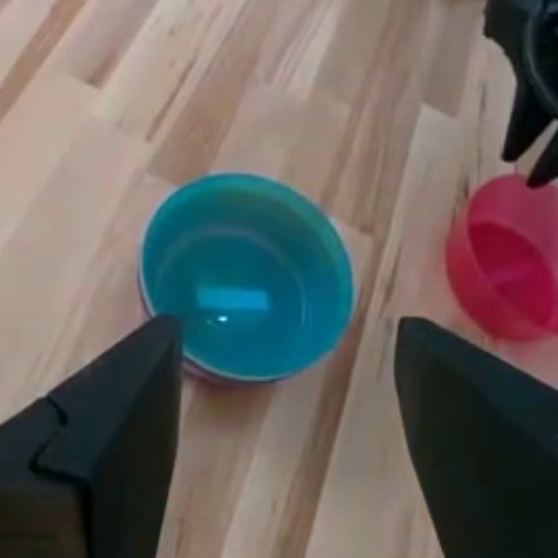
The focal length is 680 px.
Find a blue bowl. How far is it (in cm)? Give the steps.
Position in the image: (246, 265)
Edge pixels: (178, 190), (314, 361)
Apparent size = sqrt((314 - 178)^2 + (361 - 190)^2) = 218 px
True size ≈ 12.2 cm
Depth = focal length * true size / apparent size = 680 * 12.2 / 218 = 38.1 cm
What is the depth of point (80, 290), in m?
0.396
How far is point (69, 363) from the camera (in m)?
0.376
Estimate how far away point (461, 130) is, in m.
0.549
